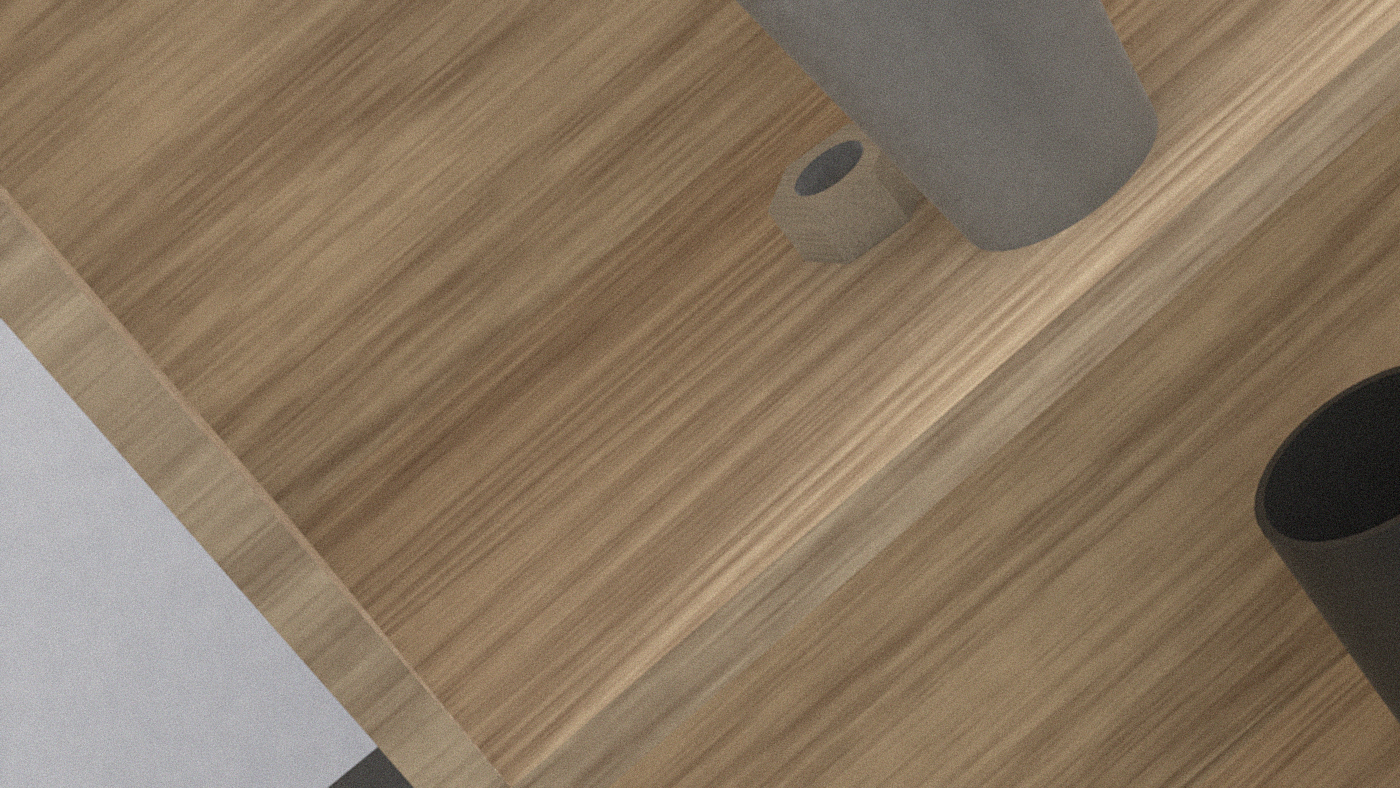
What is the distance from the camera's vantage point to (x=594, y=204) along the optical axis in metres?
1.043

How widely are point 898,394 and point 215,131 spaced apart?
21.3 cm

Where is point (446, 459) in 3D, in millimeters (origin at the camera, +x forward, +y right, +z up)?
(1009, -65, -17)

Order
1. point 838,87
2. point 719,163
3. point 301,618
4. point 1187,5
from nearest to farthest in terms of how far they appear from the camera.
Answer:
1. point 301,618
2. point 838,87
3. point 1187,5
4. point 719,163

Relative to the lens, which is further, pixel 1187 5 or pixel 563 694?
pixel 1187 5

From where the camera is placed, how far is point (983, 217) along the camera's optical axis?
906 millimetres

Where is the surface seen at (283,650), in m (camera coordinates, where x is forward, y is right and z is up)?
(3.279, -0.348, -0.214)

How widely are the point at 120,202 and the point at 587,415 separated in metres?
0.132

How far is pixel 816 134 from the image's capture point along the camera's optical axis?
1025mm

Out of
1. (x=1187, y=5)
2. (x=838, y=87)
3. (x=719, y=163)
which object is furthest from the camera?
(x=719, y=163)

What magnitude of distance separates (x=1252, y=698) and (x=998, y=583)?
95mm

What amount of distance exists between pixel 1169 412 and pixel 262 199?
0.275 meters

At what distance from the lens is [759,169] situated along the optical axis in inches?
40.55

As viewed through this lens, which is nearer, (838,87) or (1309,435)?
(838,87)

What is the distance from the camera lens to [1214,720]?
1154mm

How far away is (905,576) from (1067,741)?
0.077 metres

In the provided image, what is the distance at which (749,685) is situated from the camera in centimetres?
109.8

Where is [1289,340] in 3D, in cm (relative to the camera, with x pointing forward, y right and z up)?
(112.7, 16.9, 1.5)

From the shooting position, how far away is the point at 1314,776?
112.9cm

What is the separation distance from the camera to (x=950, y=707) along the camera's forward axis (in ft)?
3.681

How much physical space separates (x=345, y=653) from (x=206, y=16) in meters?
0.222

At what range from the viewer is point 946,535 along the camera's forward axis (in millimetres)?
1106
